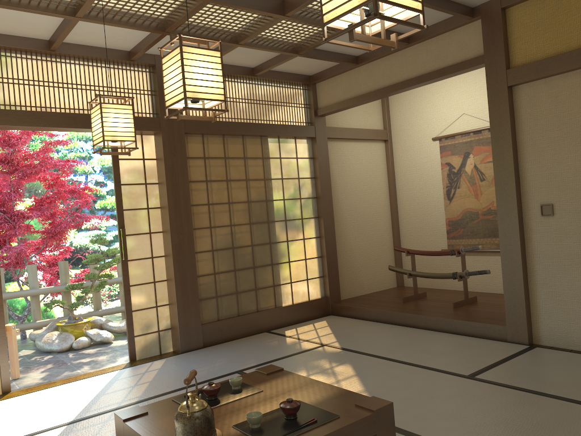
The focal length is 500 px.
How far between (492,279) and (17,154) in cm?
619

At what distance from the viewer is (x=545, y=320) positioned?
4.27 metres

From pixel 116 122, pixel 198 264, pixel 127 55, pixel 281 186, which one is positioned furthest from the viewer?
pixel 281 186

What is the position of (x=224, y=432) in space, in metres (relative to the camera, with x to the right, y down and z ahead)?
(-0.30, 0.96, 2.25)

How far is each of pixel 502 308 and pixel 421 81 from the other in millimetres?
2470

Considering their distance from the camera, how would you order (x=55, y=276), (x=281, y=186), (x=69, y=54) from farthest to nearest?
(x=55, y=276)
(x=281, y=186)
(x=69, y=54)

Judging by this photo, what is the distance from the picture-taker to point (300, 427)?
2.21 m

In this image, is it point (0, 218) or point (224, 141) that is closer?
point (224, 141)

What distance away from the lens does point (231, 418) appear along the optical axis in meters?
2.41

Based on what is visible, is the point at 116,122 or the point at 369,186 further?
the point at 369,186

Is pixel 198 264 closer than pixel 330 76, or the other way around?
pixel 198 264

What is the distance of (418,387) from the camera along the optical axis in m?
3.53

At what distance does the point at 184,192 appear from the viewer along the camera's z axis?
5.13 m

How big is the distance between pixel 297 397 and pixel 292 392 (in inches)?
3.7

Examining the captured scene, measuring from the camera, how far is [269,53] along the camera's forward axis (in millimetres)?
5271

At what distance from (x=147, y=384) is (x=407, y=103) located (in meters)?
4.90

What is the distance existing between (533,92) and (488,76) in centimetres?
41

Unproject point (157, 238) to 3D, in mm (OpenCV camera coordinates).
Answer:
(-1361, 212, 5147)

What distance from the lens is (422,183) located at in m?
6.80

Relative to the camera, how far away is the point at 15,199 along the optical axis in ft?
23.7

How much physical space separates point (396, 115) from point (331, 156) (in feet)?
4.21

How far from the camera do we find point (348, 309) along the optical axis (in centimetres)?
607

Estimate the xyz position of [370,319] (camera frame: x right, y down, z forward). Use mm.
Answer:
(923, 1171, 5784)
